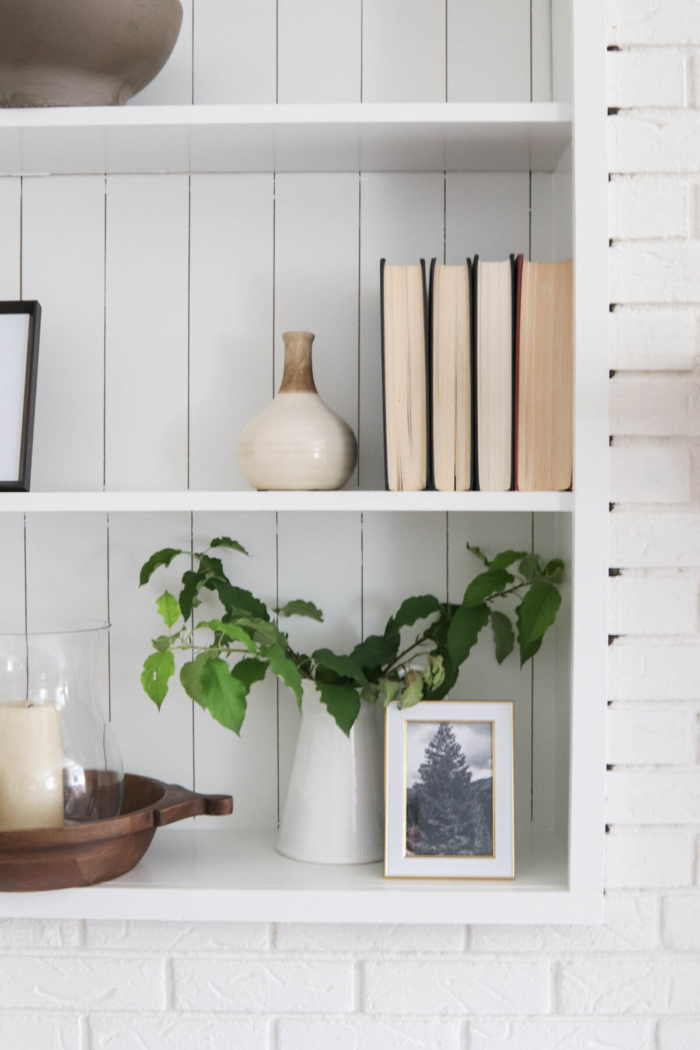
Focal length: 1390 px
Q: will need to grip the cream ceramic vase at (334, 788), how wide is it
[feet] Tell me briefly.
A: That'd be about 0.3 ft.
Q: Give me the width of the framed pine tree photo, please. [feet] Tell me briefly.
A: Close to 0.4 ft.
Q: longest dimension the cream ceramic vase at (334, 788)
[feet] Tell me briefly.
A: Best guess, 0.6 ft.
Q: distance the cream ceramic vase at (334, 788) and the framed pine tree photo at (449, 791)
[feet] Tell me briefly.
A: roughly 0.4 ft
